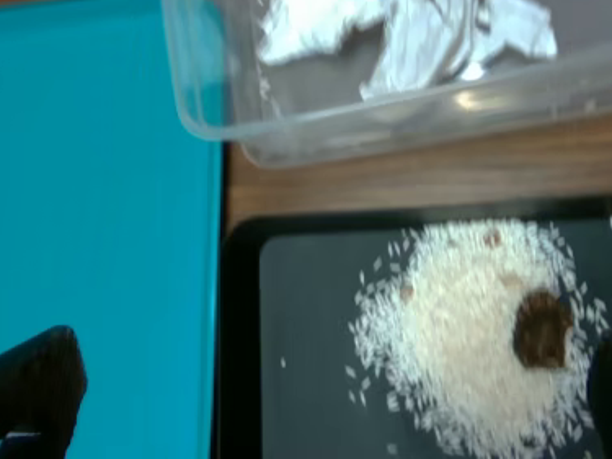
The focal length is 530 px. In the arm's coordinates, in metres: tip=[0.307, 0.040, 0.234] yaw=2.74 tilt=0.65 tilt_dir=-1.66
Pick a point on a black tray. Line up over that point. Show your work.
Black tray: pixel (296, 257)
Going straight down, the gripper lands at: (422, 290)
Offset right in the picture ≈ -0.082 m
Offset up in the picture ≈ 0.019 m
Picture right, in the arm's axes = (cos(yaw), sin(yaw)) = (cos(2.74), sin(2.74)) = (-0.920, 0.391)
Picture up, in the arm's axes = (-sin(yaw), cos(yaw)) = (-0.391, -0.920)
Move = offset right · picture right + offset up · picture up = -0.082 · (-0.920, 0.391) + 0.019 · (-0.391, -0.920) = (0.068, -0.050) m
Target = tip + move = (0.307, 0.040) + (0.068, -0.050) = (0.375, -0.010) m
Length of the move = √(0.068² + (-0.050)²) = 0.084 m
Lined up already (within 0.02 m)? 0.084 ≥ 0.02, so no
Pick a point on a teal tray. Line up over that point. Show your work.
Teal tray: pixel (49, 200)
Going straight down, the gripper lands at: (422, 290)
Offset right in the picture ≈ -0.283 m
Offset up in the picture ≈ 0.061 m
Picture right, in the arm's axes = (cos(yaw), sin(yaw)) = (cos(2.74), sin(2.74)) = (-0.920, 0.391)
Picture up, in the arm's axes = (-sin(yaw), cos(yaw)) = (-0.391, -0.920)
Move = offset right · picture right + offset up · picture up = -0.283 · (-0.920, 0.391) + 0.061 · (-0.391, -0.920) = (0.237, -0.167) m
Target = tip + move = (0.307, 0.040) + (0.237, -0.167) = (0.544, -0.127) m
Length of the move = √(0.237² + (-0.167)²) = 0.290 m
Lined up already (within 0.02 m)? 0.290 ≥ 0.02, so no
